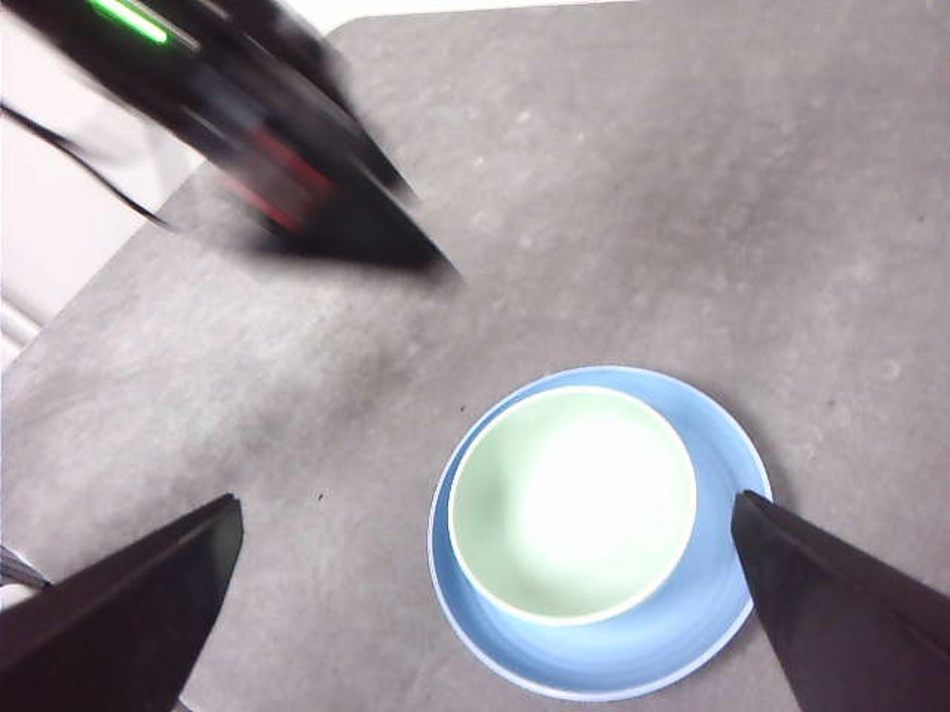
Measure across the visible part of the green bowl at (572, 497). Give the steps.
Real span ~ 13.5 cm
Opposite edges: (449, 505), (695, 505)
Span in the image = 695 - 449 = 246 px
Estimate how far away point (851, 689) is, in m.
0.089
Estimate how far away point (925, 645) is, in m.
0.075
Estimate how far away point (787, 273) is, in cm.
47.0
